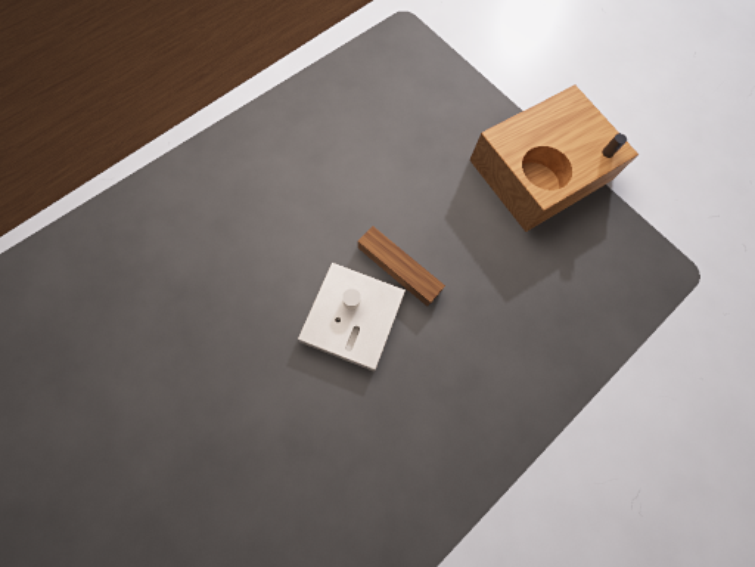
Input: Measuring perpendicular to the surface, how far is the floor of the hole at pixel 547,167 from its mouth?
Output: approximately 1 inch
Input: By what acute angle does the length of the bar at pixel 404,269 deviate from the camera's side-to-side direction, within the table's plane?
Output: approximately 41 deg
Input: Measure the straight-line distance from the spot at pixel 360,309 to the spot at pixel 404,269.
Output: approximately 2 inches
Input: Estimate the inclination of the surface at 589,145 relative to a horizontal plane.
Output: approximately 0 deg
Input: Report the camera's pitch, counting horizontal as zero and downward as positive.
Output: approximately 71 deg
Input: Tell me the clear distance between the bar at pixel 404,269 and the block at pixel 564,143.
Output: approximately 4 inches
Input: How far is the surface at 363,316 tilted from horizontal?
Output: approximately 1 deg
